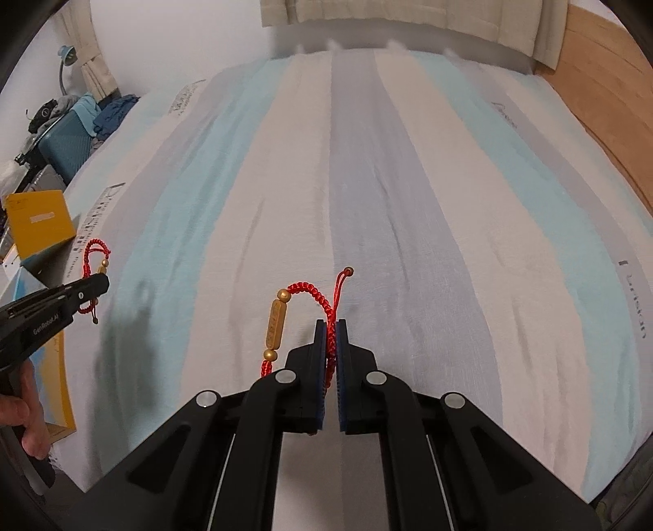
How far is the spot at pixel (390, 401) from where the picture was taken? No need to be exact.
Answer:
The spot at pixel (390, 401) sits about 3 in away.
What distance separates the long gold bead seen at (276, 324) from the camera? No need to be exact.
Answer:
Around 6 in.
The spot at pixel (334, 72) is further than the spot at pixel (292, 335) by how much? No need to be exact.
Answer:
It's 15 in deeper.
Given the spot at pixel (535, 256) and the spot at pixel (391, 149), return the one closer to the camera.
Answer:
The spot at pixel (535, 256) is nearer.
Estimate the camera's range to the spot at pixel (194, 248). No need to be exact.
Answer:
The depth is 11 in.
What's the depth to the spot at pixel (441, 309)? No need to be exact.
Answer:
Close to 9 in.
